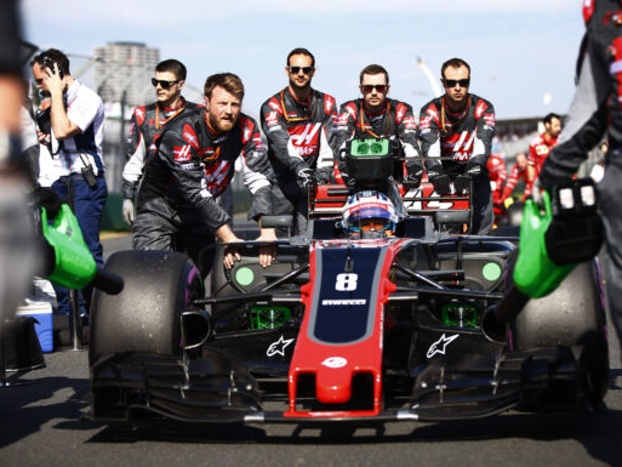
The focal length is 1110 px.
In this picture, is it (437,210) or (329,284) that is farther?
(437,210)

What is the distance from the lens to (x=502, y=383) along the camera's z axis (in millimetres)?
4501

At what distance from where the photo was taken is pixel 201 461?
4.48 meters

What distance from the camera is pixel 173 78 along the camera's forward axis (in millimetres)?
9549

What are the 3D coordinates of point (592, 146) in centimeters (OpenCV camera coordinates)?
(108, -34, 424)

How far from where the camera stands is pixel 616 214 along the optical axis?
3.95 m

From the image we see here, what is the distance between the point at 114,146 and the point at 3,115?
2228 centimetres

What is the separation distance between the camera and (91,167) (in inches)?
329

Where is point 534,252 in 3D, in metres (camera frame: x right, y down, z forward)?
(0.85, 0.07, 4.20)

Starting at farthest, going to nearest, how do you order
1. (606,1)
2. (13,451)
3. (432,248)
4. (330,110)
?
(330,110), (432,248), (13,451), (606,1)

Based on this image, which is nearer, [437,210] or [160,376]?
[160,376]

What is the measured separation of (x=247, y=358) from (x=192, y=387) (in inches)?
43.9

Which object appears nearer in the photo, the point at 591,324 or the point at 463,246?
the point at 591,324

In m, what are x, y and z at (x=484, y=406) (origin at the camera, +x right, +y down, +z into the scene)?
(0.70, 0.70, 4.47)

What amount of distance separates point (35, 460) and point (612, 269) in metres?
2.44

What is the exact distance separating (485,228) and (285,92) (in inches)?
82.5

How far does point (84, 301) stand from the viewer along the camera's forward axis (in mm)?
8474

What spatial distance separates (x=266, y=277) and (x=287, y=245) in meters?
0.31

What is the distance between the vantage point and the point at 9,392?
6227mm

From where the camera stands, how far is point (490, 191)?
959cm

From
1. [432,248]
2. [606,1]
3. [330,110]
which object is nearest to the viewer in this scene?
[606,1]

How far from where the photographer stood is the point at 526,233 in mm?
4254

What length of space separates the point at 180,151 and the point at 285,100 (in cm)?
278
